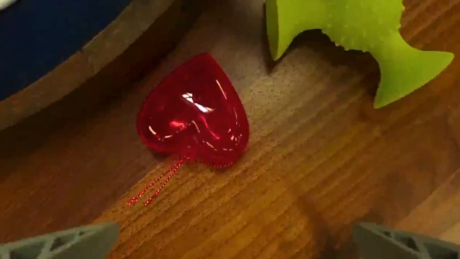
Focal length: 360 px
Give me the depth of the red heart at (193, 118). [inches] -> 7.8 in
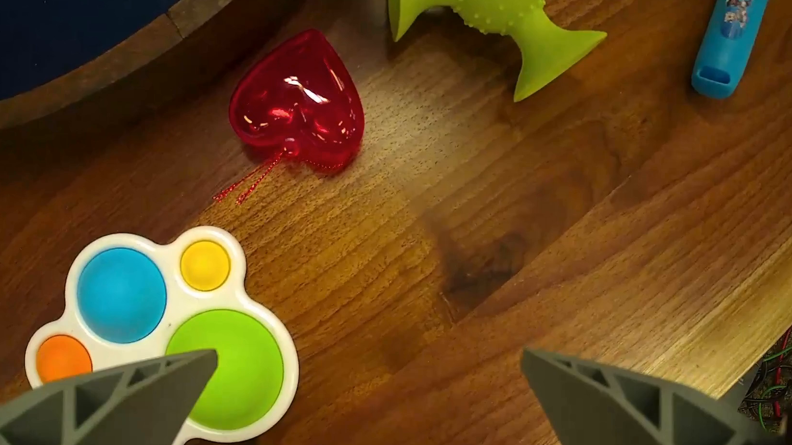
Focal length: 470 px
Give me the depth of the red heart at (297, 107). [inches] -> 8.4 in
